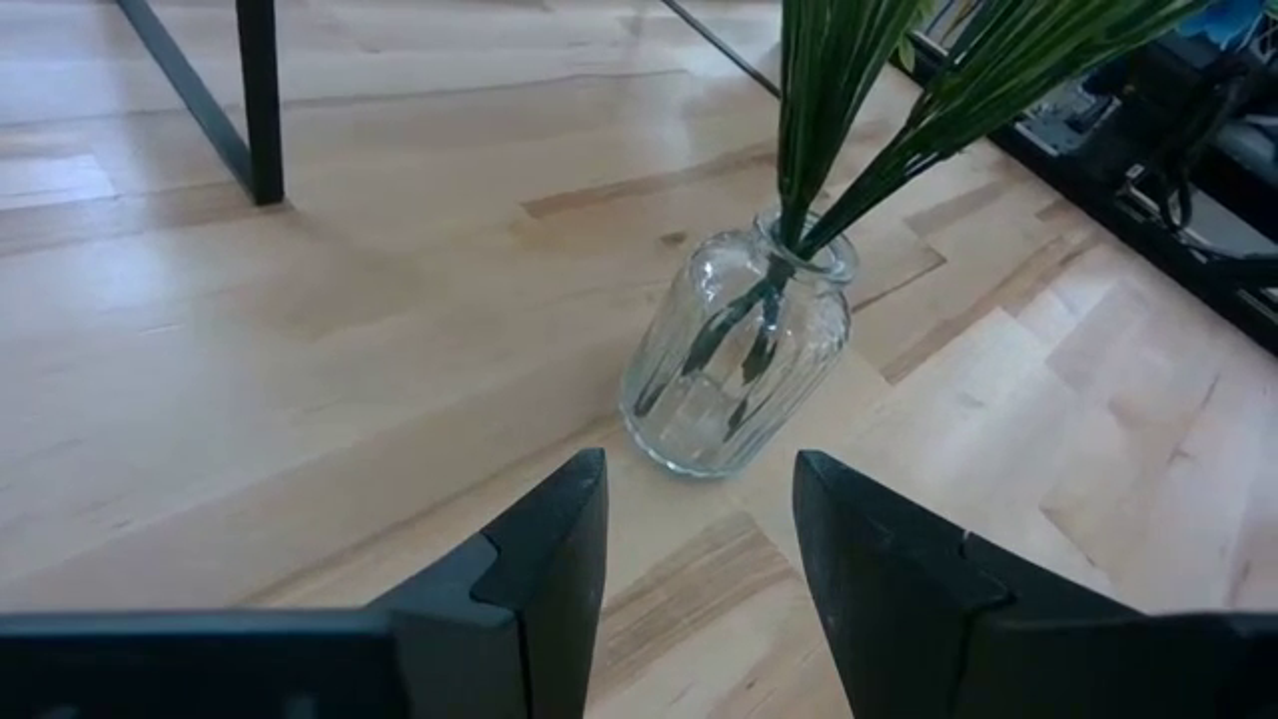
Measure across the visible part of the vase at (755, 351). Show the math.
Actual size ≈ 5.7 cm
Opposite edges: (665, 296), (813, 388)
Size in pixels = sqrt((813 - 665)^2 + (388 - 296)^2) = 174 px
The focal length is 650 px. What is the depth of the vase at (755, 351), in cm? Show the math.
Distance = focal length * actual size / size in pixels = 650 * 5.7 / 174 = 21.3 cm
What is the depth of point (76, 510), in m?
0.167
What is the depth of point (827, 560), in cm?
9.0
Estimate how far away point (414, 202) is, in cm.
28.7
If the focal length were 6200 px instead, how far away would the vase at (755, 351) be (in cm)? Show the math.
Distance = focal length * actual size / size in pixels = 6200 * 5.7 / 174 = 203.1 cm
